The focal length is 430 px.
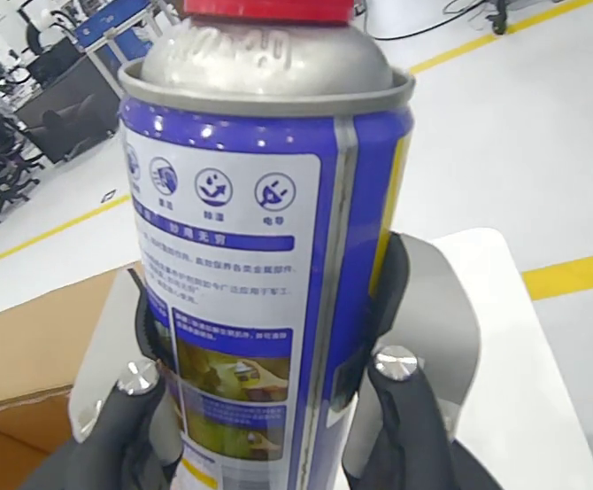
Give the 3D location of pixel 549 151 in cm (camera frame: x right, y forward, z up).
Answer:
(85.8, 147.5, 32.1)

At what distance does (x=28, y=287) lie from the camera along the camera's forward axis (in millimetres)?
2623

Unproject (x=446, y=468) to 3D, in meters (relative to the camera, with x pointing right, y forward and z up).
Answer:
(0.024, 0.066, -0.036)

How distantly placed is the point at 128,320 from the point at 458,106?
2.05m

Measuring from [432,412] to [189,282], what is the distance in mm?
51

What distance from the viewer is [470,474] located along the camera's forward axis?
0.07 metres

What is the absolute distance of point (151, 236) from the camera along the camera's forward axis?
8.4cm

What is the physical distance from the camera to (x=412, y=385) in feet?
0.25

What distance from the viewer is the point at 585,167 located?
53.31 inches

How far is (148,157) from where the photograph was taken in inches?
2.99

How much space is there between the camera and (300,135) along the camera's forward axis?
0.07 m

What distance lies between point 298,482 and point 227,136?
0.10 m

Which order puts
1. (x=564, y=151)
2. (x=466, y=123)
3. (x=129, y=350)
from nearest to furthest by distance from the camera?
(x=129, y=350) < (x=564, y=151) < (x=466, y=123)

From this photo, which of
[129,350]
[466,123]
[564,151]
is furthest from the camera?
[466,123]

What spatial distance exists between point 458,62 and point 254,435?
2.41m

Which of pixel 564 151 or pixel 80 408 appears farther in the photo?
pixel 564 151

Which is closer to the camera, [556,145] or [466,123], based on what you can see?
[556,145]

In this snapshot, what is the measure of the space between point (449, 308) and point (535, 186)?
151.8 centimetres

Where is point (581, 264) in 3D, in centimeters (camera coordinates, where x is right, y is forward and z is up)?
(76.1, 113.8, -5.2)

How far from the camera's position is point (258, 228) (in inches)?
2.96

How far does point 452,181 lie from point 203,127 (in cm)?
165.7

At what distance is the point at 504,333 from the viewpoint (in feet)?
1.41

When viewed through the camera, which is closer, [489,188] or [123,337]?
[123,337]
